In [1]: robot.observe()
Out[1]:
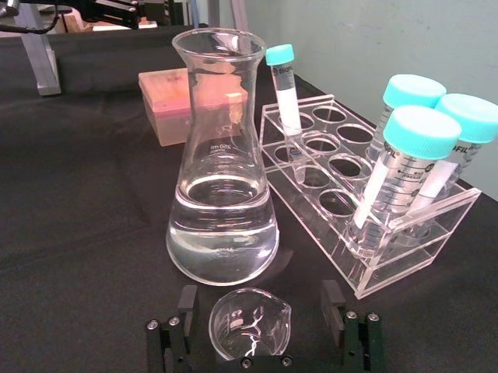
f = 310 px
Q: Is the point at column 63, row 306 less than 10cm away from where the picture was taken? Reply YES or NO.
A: NO
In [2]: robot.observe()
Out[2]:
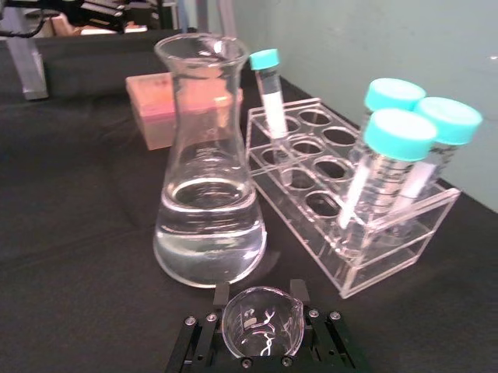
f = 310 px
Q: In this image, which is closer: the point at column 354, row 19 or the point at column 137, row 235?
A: The point at column 137, row 235 is nearer.
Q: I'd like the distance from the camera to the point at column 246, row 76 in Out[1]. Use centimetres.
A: It's 14.4cm away.
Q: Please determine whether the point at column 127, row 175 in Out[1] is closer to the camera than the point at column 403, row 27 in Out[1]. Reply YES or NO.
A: YES
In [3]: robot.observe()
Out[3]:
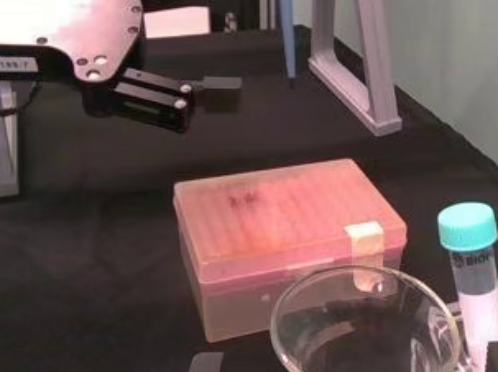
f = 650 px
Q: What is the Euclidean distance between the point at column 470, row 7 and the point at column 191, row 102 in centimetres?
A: About 75.6cm, straight-line.
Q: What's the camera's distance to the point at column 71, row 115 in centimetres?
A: 58.9cm.
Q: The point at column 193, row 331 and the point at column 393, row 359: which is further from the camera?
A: The point at column 193, row 331 is farther.
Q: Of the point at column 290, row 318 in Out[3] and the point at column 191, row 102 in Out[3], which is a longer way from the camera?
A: The point at column 191, row 102 in Out[3], it's more distant.
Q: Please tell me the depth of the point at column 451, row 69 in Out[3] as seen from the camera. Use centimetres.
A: That's 102.5cm.
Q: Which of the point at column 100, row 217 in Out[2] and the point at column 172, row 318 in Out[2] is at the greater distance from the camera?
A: the point at column 100, row 217 in Out[2]
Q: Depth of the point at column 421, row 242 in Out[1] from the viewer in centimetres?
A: Somewhere near 20.6cm.
